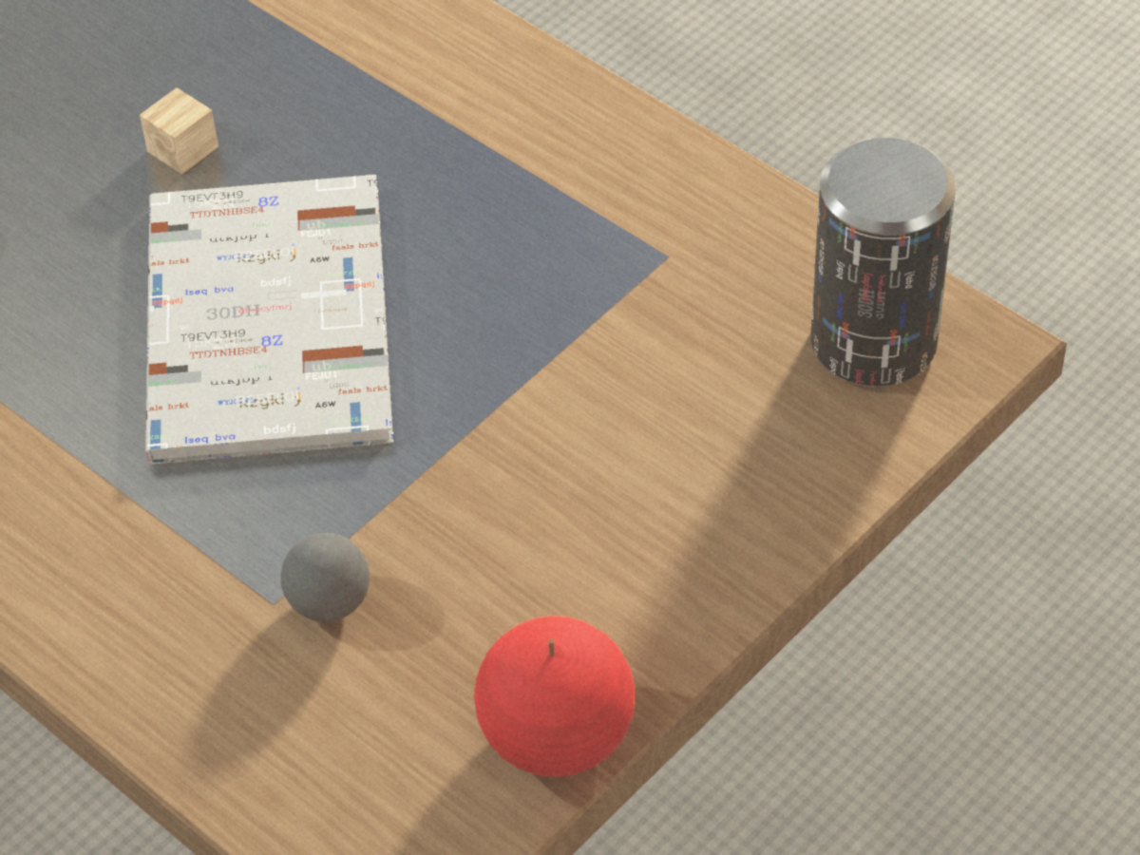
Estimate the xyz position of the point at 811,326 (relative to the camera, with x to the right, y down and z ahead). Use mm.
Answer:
(125, -52, 1384)

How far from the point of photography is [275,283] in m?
1.420

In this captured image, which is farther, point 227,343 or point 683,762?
point 683,762

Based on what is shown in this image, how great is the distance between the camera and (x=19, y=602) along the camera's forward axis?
1.307 meters

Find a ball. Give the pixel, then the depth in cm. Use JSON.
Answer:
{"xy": [325, 577], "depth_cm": 126.3}

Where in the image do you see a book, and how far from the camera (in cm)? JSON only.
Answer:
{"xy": [266, 320], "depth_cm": 140.4}

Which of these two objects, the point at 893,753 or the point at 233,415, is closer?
the point at 233,415

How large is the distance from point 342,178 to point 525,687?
39.2 centimetres

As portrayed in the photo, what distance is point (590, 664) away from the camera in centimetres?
119.5

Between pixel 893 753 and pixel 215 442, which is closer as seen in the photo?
pixel 215 442

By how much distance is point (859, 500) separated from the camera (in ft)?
4.368

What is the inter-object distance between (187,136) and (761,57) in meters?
1.250

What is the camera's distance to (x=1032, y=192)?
98.98 inches

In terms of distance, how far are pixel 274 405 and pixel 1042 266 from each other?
1.243m

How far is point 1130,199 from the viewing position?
2.504m

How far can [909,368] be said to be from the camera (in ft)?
4.484

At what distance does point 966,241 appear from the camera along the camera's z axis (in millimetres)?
2476

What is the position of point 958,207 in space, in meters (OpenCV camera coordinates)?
(0.364, -0.206, 2.505)

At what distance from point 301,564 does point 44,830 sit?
92.1cm
